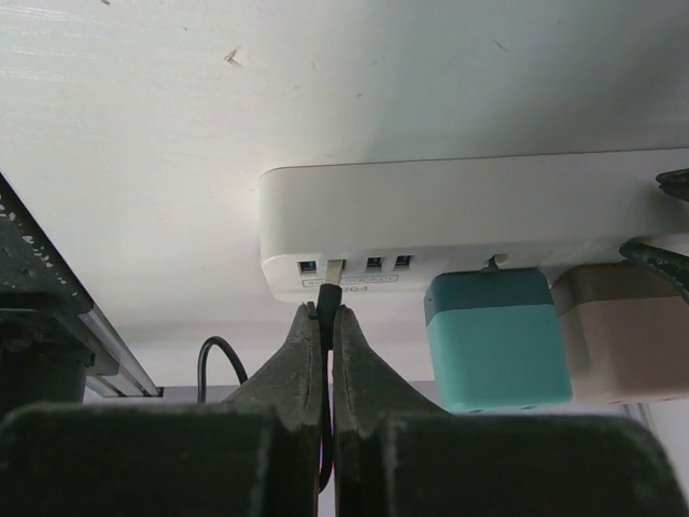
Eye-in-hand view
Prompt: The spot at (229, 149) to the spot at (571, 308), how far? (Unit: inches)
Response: 5.0 inches

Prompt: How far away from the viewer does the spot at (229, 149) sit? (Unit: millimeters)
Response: 140 millimeters

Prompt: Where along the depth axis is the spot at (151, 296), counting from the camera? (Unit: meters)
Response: 0.258 meters

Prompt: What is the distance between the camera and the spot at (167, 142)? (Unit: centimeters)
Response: 13.5 centimeters

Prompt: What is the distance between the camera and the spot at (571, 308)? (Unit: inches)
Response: 6.4 inches

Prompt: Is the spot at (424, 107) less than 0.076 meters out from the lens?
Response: no

